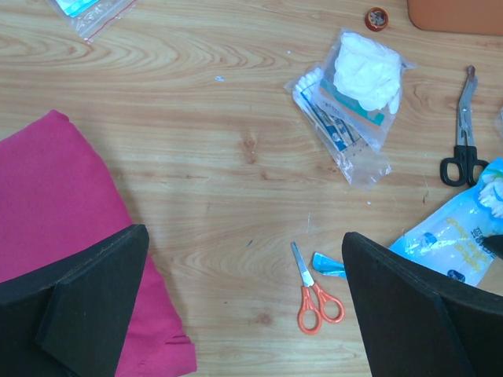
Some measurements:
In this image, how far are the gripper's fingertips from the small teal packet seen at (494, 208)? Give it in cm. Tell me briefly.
The small teal packet seen at (494, 208) is 34.3cm away.
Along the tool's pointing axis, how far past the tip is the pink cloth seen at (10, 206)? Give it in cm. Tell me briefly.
Estimated 7.2cm.
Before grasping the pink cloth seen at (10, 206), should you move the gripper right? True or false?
false
